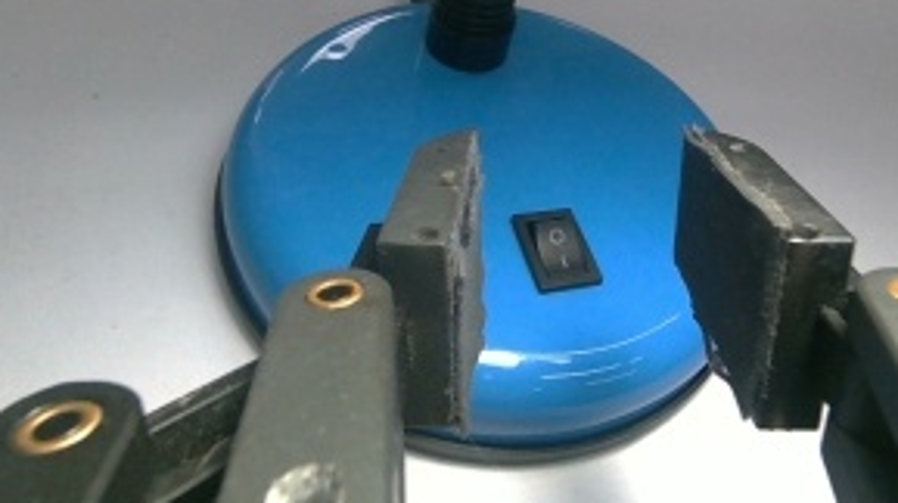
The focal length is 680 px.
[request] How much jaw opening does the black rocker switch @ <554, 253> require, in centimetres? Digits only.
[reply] 1.5
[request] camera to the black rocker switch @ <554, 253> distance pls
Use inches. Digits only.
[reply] 5.9
